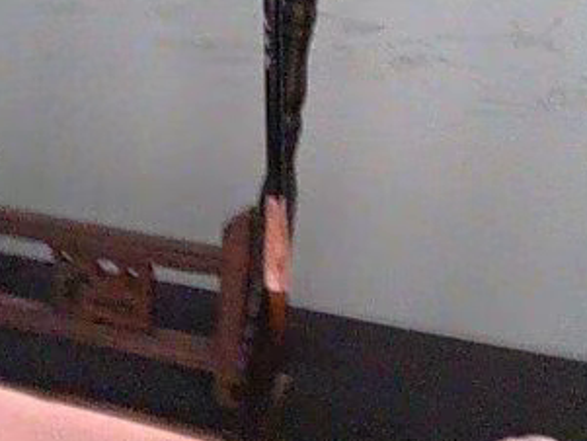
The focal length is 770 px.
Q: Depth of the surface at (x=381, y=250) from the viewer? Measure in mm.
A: Roughly 481 mm.
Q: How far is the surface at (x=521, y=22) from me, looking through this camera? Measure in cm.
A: Roughly 41.5 cm.
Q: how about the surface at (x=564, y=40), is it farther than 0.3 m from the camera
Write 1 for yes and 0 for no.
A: 1
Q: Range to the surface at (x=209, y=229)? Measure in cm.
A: Roughly 50.3 cm.
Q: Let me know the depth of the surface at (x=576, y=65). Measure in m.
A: Roughly 0.417 m.
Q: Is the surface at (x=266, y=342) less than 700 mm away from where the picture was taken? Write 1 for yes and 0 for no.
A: 1
